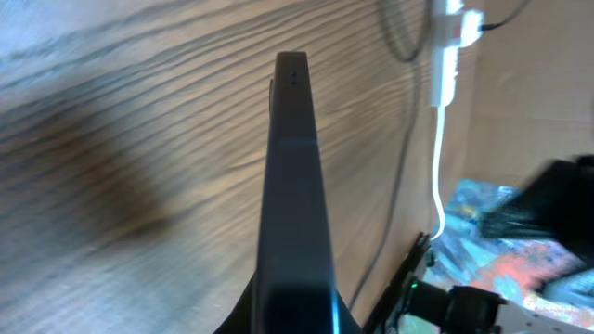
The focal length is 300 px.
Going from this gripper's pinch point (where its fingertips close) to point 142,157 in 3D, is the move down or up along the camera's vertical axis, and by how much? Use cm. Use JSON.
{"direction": "up", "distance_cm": 3.9}

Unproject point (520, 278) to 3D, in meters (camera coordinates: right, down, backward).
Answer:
(0.741, 0.370, -0.993)

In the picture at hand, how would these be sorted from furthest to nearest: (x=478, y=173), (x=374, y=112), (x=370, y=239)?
(x=478, y=173), (x=370, y=239), (x=374, y=112)

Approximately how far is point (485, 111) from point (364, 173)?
26.55 inches

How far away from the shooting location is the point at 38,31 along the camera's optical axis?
0.393 ft

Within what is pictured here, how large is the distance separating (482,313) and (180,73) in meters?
0.53

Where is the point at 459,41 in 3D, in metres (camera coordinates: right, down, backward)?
(0.247, -0.193, -0.456)

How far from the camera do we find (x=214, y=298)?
220mm

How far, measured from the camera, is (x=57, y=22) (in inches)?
4.88

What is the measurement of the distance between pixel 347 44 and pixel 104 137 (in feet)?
0.77

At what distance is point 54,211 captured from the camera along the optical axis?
0.442ft

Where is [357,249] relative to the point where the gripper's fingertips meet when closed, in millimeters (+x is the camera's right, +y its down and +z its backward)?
(81, 76, -310)

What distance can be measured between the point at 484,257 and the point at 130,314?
45.96 inches

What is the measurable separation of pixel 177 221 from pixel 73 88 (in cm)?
9.0

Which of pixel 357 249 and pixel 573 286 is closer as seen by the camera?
pixel 573 286

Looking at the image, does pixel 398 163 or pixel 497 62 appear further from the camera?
pixel 497 62

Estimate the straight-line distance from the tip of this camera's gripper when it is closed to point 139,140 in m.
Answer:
0.11

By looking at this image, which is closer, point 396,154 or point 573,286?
point 573,286

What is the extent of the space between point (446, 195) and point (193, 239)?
765 millimetres

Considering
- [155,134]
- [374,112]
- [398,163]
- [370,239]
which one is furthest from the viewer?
[398,163]

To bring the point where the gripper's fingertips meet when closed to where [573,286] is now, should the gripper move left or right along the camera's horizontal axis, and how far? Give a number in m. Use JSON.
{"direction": "right", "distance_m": 0.157}

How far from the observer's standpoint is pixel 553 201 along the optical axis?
0.700 ft

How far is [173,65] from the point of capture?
0.17m

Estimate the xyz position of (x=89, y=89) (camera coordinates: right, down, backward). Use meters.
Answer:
(-0.095, -0.036, -0.137)

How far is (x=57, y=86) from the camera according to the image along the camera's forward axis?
12.7cm

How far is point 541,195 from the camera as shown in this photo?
0.691 ft

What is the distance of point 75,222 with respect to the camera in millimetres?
142
